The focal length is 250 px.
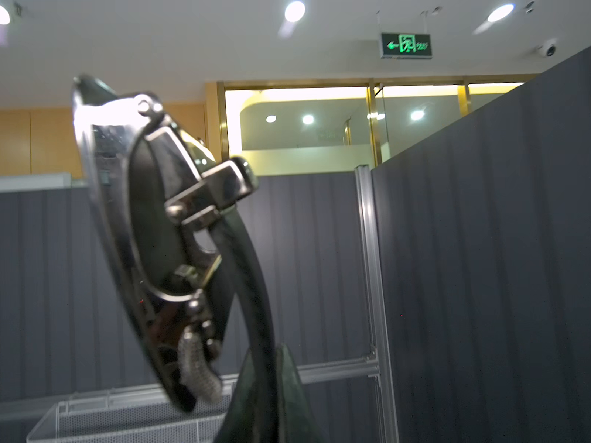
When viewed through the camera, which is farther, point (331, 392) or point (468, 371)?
point (331, 392)

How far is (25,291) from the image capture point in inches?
21.04

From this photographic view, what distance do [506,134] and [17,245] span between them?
3.255 ft

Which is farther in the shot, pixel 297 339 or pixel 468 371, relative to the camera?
pixel 297 339

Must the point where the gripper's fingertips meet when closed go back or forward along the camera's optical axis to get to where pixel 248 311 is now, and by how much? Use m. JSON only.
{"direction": "back", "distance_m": 0.027}

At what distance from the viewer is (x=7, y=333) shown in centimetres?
52.2

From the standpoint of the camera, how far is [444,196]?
482 mm

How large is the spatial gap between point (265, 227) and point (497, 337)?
0.481 metres

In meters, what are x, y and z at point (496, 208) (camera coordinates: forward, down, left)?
(0.392, -0.018, -0.289)

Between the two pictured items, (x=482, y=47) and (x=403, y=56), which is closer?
(x=403, y=56)

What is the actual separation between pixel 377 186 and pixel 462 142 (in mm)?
265

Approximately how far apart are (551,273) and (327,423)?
59.0cm

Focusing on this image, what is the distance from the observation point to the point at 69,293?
554 mm

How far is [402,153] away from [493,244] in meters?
0.263

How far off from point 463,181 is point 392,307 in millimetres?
349

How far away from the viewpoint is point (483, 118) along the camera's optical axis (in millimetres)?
402

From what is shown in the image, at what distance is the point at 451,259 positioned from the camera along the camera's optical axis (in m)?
0.475

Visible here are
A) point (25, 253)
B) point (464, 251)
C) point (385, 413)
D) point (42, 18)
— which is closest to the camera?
point (464, 251)

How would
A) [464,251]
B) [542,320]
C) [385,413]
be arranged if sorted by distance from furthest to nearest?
[385,413]
[464,251]
[542,320]

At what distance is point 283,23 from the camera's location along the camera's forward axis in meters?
1.799

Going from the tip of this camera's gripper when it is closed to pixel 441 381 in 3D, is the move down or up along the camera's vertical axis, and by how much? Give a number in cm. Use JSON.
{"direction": "down", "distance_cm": 24.0}

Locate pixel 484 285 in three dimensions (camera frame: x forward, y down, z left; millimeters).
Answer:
(418, 92, -289)

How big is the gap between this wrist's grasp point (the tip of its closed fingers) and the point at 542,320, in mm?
410

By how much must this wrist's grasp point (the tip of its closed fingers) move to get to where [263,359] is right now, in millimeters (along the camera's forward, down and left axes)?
(-26, -13, 0)

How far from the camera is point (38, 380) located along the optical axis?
0.531 meters

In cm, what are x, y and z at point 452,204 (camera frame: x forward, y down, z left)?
(46.5, -2.8, -27.2)

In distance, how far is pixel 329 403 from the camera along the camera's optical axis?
0.671 metres
